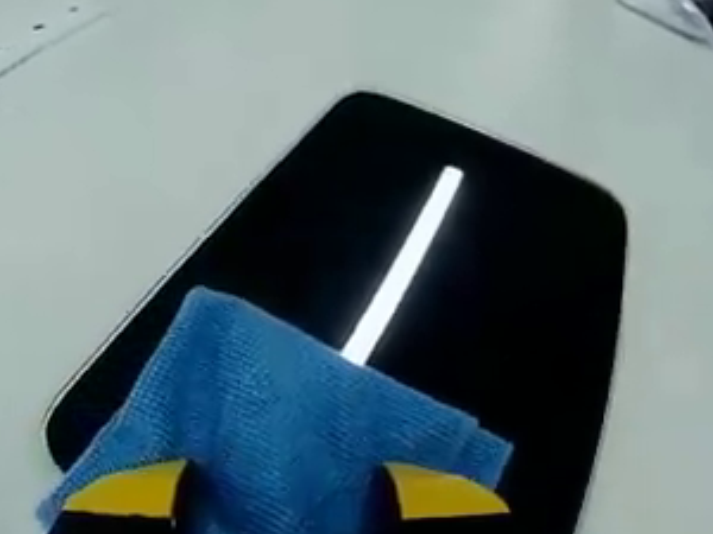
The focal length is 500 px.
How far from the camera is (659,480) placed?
0.15 metres

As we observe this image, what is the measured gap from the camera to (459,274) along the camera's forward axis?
191 mm

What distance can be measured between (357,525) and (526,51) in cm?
35.0

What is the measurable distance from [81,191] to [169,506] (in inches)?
6.33

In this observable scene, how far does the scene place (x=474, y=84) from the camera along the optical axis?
0.30 meters

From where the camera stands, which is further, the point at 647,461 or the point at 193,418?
the point at 647,461

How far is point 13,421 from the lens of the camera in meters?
0.13

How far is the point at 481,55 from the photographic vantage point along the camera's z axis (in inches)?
12.74

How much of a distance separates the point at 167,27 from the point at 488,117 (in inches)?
8.67

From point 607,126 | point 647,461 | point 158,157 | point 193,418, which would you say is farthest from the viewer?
point 607,126

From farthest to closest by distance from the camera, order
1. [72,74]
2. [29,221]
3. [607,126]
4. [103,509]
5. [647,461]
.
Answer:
1. [607,126]
2. [72,74]
3. [29,221]
4. [647,461]
5. [103,509]

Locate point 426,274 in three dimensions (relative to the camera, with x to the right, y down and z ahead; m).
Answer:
(0.027, 0.003, 0.189)

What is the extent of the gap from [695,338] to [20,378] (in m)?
0.28

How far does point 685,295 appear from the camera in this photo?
0.696 ft

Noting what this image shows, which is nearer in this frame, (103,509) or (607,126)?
(103,509)

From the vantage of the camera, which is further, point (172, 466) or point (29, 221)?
point (29, 221)

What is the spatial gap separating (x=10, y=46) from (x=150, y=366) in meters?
0.30

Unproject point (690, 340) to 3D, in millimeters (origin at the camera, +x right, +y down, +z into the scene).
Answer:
(158, 35, 196)

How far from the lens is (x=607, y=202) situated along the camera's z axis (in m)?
0.23

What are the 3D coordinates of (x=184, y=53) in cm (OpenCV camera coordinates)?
(-10.3, -13.2, 27.7)

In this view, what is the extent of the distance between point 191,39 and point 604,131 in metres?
0.28

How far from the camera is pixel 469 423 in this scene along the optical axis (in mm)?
137

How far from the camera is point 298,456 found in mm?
120
